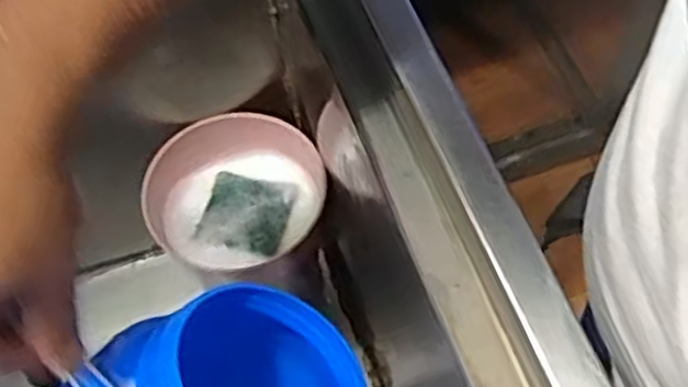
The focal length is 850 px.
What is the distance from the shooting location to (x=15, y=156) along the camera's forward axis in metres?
0.324

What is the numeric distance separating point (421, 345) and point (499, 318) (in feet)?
1.397

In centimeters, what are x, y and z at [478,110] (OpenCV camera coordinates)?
(24.8, -15.2, 157.0)

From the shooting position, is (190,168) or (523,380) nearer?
(523,380)

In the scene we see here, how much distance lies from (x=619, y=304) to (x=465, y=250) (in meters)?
0.102

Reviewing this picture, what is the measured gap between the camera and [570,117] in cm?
161.6

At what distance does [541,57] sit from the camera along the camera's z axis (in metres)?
1.614

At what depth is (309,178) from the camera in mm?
756

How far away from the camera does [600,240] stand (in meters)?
0.388

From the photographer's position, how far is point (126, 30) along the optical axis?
32.5 centimetres

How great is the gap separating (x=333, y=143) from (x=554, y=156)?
93.1cm

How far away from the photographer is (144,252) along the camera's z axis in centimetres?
90.3

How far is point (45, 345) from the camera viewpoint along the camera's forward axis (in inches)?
14.59

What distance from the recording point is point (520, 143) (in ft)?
5.295

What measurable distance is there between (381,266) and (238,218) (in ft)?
0.621

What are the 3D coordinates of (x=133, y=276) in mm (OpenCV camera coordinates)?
(-219, 87, 888)

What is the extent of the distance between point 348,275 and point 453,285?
0.435 meters

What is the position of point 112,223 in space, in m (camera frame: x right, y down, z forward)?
(-0.245, 0.032, 0.905)

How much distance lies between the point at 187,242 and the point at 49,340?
36.8 cm
